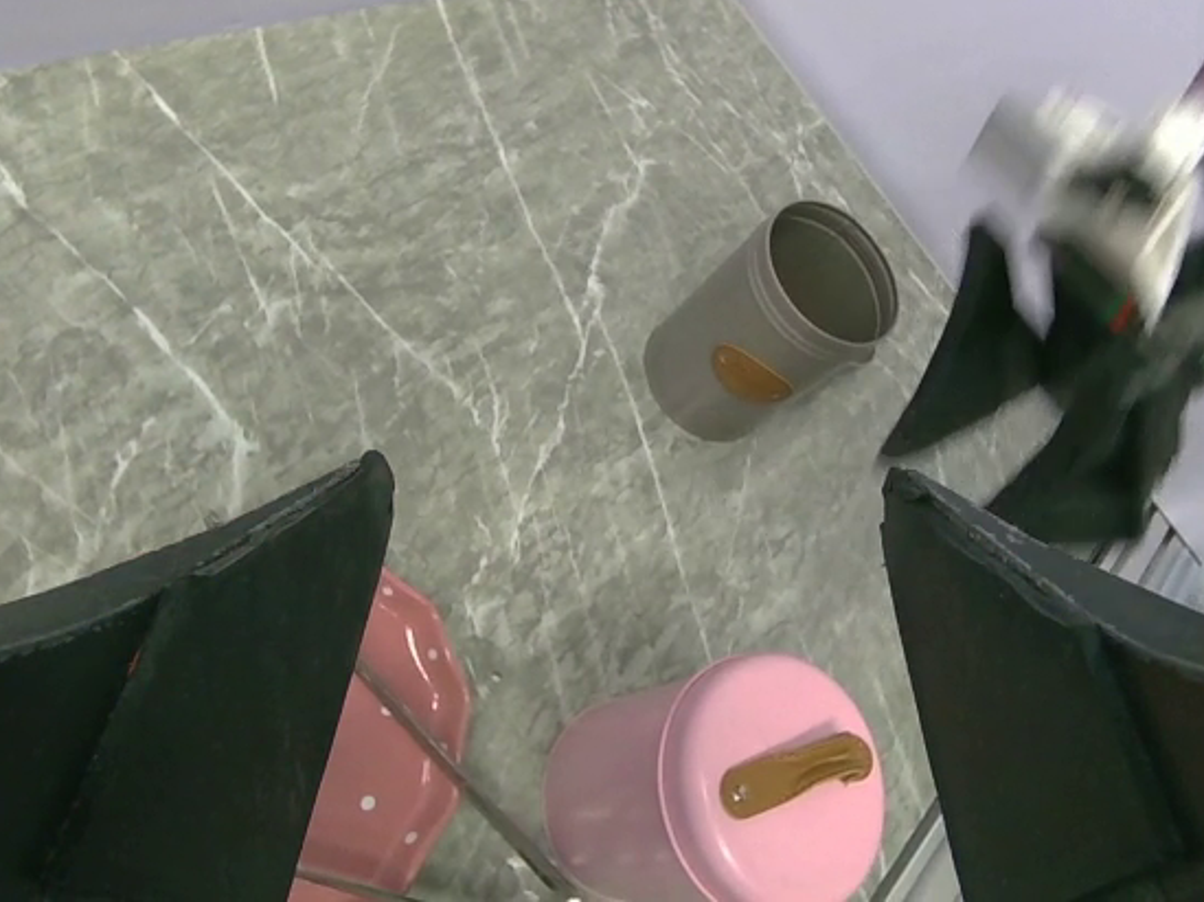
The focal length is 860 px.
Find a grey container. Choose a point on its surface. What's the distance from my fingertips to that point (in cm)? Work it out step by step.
Where the fingertips would meet: at (634, 483), depth ≈ 14.9 cm
Grey container: at (711, 369), depth ≈ 55.2 cm
Ahead = object depth - fingertip depth = 55.2 - 14.9 = 40.3 cm
Right of the fingertips ≈ 3.4 cm
Down from the fingertips ≈ -2.5 cm
Straight-line distance = sqrt(ahead^2 + right^2 + down^2) = sqrt(40.3^2 + 3.4^2 + (-2.5)^2) = 40.5 cm
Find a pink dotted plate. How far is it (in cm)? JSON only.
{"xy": [387, 804], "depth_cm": 41.9}
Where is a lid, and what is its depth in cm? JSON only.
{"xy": [766, 736], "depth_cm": 36.4}
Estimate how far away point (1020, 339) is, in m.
0.359
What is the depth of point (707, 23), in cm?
84.0
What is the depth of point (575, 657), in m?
0.508
